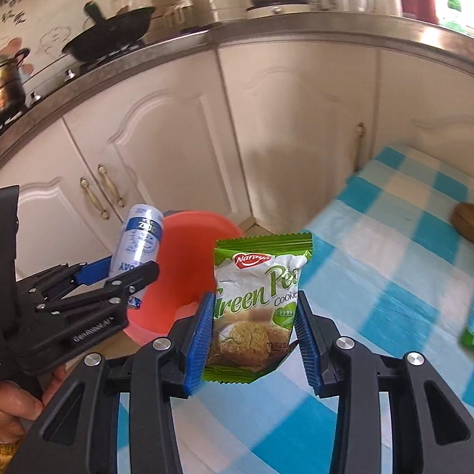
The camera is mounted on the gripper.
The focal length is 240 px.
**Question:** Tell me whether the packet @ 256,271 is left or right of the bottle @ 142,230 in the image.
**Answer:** right

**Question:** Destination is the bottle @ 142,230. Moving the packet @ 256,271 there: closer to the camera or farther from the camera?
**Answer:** farther

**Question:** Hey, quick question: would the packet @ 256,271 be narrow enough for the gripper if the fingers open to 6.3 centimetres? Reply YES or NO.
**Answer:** YES

